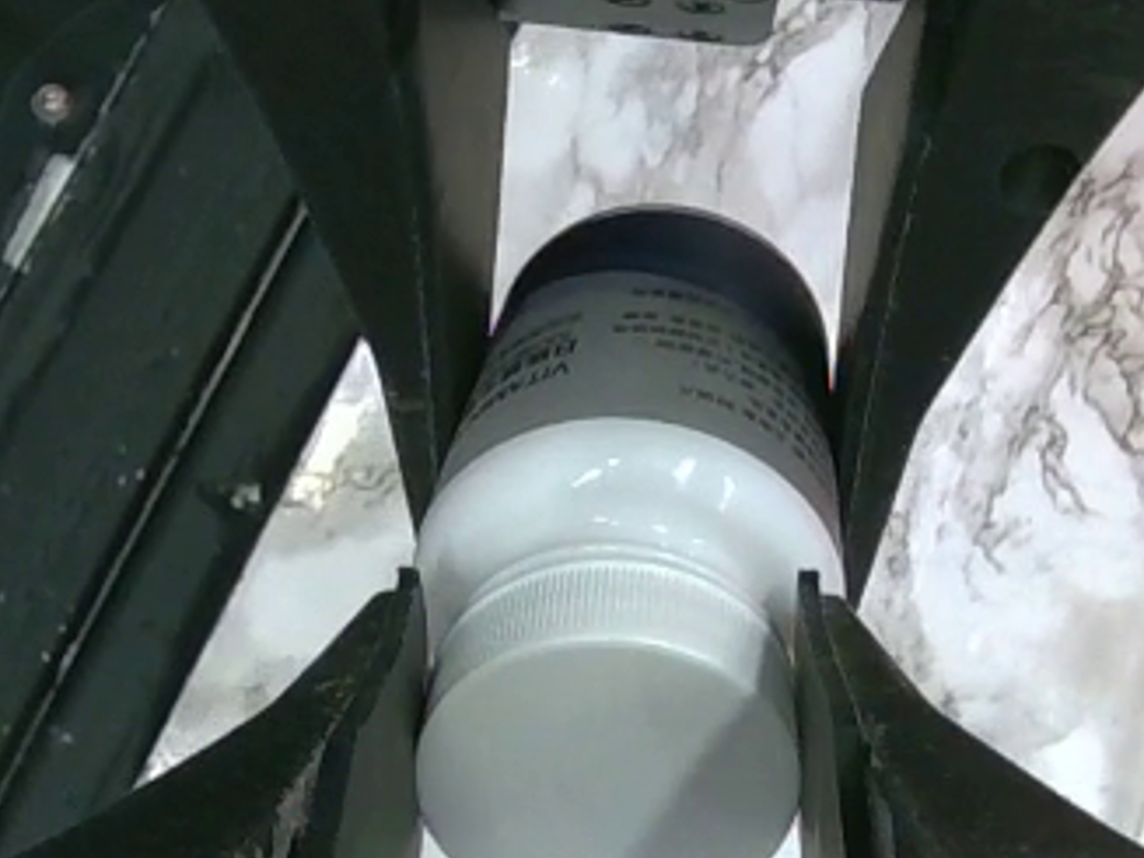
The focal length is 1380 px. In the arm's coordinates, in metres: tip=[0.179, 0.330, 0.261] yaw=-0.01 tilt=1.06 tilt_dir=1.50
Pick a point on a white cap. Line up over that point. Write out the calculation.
White cap: at (606, 751)
Spot straight below the gripper: (618, 633)
Gap right in the image ≈ -0.002 m
Gap up in the image ≈ -0.012 m
Image right, in the arm's axes = (cos(yaw), sin(yaw)) = (cos(-0.01), sin(-0.01)) = (1.000, -0.010)
Image up, in the arm's axes = (-sin(yaw), cos(yaw)) = (0.010, 1.000)
Move = gap right × image right + gap up × image up = -0.002 × (1.000, -0.010) + (-0.012) × (0.010, 1.000) = (-0.002, -0.012) m
Target = tip + move = (0.179, 0.330) + (-0.002, -0.012) = (0.177, 0.318) m
Length of the move = √((-0.002)² + (-0.012)²) = 0.012 m
Already lined up (within 0.02 m)? 0.012 < 0.02, so yes
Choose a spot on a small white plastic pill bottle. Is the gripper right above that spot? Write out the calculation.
Small white plastic pill bottle: at (631, 516)
Spot straight below the gripper: (618, 633)
Gap right in the image ≈ 0.001 m
Gap up in the image ≈ 0.012 m
Image right, in the arm's axes = (cos(yaw), sin(yaw)) = (cos(-0.01), sin(-0.01)) = (1.000, -0.010)
Image up, in the arm's axes = (-sin(yaw), cos(yaw)) = (0.010, 1.000)
Move = gap right × image right + gap up × image up = 0.001 × (1.000, -0.010) + 0.012 × (0.010, 1.000) = (0.001, 0.012) m
Target = tip + move = (0.179, 0.330) + (0.001, 0.012) = (0.180, 0.342) m
Length of the move = √(0.001² + 0.012²) = 0.012 m
Lined up (within 0.02 m)? 0.012 < 0.02, so yes
